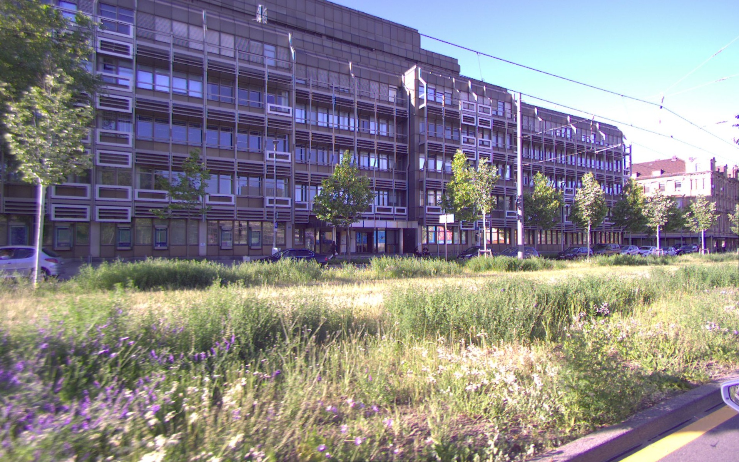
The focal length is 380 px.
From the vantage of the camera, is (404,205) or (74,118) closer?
(74,118)

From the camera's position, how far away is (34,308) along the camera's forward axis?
6580 millimetres

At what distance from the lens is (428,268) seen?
15631 millimetres

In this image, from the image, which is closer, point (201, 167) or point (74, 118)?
point (74, 118)

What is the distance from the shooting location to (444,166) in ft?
153

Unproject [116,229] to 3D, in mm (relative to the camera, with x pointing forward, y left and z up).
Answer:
(29516, 19897, 331)

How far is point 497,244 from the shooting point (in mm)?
48942

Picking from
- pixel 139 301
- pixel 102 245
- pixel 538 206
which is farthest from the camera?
pixel 538 206

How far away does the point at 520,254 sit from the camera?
21.9 meters

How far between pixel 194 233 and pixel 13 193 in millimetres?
11897

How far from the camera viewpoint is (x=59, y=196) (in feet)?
91.3

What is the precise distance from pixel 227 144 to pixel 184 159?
3644 millimetres

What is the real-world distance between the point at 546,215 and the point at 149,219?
131 feet

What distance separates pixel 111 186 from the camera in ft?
96.8

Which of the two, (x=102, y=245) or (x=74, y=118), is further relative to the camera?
(x=102, y=245)

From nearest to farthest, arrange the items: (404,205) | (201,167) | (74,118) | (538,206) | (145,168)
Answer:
(74,118), (201,167), (145,168), (538,206), (404,205)

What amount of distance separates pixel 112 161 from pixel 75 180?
8.80 ft

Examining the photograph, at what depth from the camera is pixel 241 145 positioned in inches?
1307

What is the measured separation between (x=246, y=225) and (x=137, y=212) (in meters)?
8.49

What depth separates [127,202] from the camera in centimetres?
2898

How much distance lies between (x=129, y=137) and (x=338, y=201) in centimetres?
1680

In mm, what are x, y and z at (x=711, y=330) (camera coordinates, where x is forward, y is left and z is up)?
(5272, -4722, -1289)

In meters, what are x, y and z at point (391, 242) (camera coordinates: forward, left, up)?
(44.91, -2.29, -0.96)
